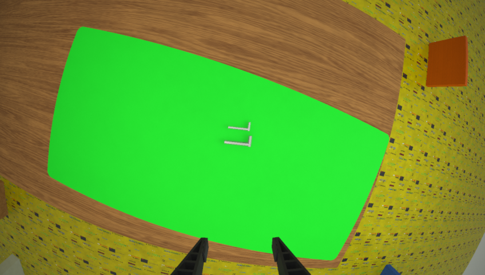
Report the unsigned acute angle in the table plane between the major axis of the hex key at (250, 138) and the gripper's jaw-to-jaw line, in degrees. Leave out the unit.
7
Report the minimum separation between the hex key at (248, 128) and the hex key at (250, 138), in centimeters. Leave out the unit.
0.8
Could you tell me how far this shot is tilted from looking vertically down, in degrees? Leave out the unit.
10
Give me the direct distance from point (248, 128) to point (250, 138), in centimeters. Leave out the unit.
1.7
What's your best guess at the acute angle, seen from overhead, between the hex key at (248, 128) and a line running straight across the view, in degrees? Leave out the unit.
7
